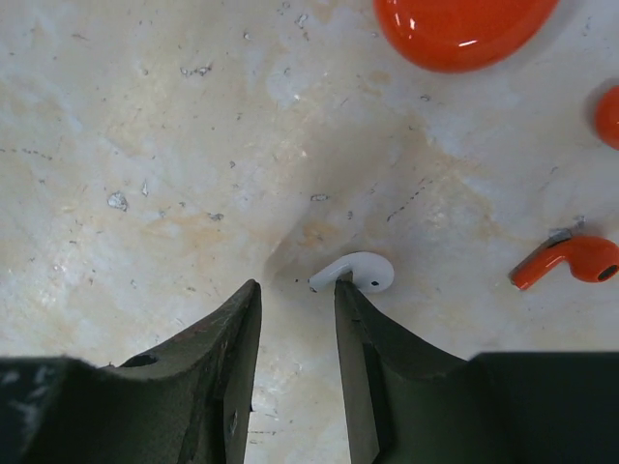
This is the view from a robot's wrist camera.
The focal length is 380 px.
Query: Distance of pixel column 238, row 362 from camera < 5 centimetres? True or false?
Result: false
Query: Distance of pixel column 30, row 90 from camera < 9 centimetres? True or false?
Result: false
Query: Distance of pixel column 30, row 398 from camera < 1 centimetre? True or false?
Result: false
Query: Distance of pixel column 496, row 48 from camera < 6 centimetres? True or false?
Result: false
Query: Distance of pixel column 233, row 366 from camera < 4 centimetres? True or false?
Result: false
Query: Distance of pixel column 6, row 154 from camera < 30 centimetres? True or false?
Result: true
